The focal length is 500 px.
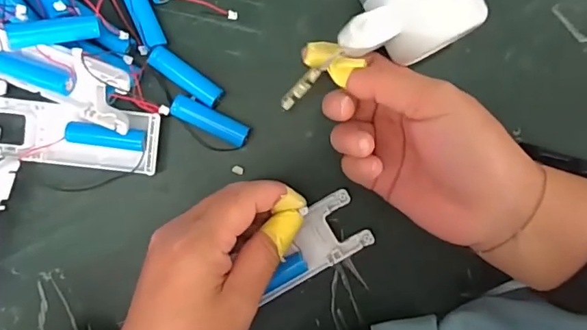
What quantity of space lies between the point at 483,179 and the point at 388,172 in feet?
0.205

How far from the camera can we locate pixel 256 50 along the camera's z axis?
0.327 meters

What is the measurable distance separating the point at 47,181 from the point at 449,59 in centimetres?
27.5

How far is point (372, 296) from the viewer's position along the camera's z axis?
1.080 feet

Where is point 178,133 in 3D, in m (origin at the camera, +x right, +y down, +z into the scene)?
(-0.076, -0.021, 0.332)

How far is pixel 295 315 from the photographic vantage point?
33.4 cm

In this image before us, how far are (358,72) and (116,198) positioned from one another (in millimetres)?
182

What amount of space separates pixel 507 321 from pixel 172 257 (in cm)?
18.5

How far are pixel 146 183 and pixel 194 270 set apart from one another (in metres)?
0.106

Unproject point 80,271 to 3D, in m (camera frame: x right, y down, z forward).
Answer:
(-0.143, 0.072, 0.337)

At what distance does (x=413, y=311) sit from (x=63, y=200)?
0.797 feet

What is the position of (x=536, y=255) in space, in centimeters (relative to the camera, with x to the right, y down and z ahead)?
(12.1, 4.5, 24.9)

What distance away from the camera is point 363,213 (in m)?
0.328

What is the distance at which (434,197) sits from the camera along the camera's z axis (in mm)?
268

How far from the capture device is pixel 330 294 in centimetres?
33.1

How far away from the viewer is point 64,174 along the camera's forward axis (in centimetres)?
33.1

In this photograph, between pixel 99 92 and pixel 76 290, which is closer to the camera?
pixel 99 92

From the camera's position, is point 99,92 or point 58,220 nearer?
point 99,92

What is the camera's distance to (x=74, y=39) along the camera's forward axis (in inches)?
11.78

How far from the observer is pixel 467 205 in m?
0.251
